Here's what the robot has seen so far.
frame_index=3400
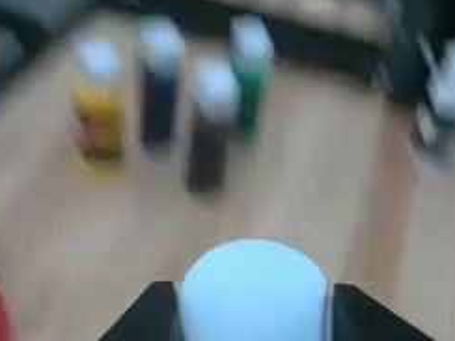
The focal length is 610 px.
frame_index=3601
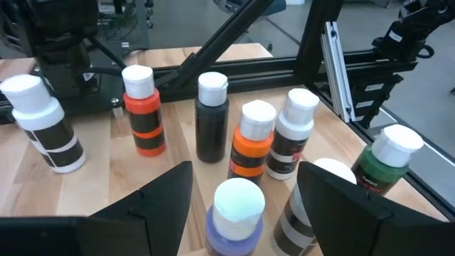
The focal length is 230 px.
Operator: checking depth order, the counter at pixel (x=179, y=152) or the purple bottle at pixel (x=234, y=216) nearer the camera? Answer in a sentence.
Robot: Of the counter at pixel (x=179, y=152) and the purple bottle at pixel (x=234, y=216), the lower depth value goes to the purple bottle.
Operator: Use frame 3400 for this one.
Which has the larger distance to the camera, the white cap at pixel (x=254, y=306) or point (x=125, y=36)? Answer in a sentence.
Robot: When the white cap at pixel (x=254, y=306) and point (x=125, y=36) are compared by camera distance, the farther is point (x=125, y=36).
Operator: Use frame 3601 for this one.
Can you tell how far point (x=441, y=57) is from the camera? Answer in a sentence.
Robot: From where the picture was taken, point (x=441, y=57) is about 2.78 m away.
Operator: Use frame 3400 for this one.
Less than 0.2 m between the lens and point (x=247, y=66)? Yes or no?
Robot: no
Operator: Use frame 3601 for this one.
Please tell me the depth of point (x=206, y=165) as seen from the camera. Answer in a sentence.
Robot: From where the picture was taken, point (x=206, y=165) is about 0.26 m away.
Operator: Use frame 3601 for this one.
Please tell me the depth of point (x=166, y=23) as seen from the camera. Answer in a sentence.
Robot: Point (x=166, y=23) appears at a camera distance of 2.80 m.
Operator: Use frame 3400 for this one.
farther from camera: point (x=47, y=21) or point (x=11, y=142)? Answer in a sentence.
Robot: Of point (x=47, y=21) and point (x=11, y=142), the one farther from the camera is point (x=47, y=21).
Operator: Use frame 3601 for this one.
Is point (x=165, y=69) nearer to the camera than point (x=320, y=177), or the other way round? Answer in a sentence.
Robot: Between point (x=165, y=69) and point (x=320, y=177), the nearer to the camera turns out to be point (x=320, y=177).
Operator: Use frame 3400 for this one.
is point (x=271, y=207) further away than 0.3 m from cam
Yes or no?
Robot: yes
